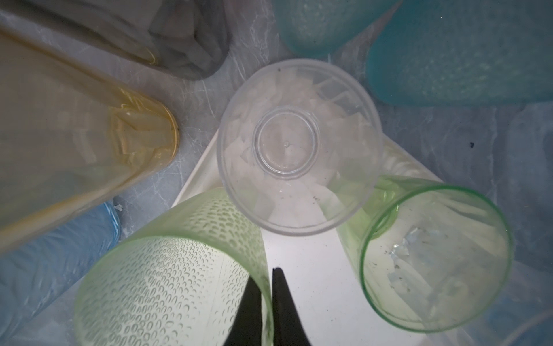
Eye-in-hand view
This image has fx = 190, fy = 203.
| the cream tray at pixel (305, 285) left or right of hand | right |
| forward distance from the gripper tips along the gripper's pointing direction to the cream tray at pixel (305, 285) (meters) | 0.055 |
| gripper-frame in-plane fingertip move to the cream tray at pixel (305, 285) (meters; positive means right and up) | (0.036, -0.089) |
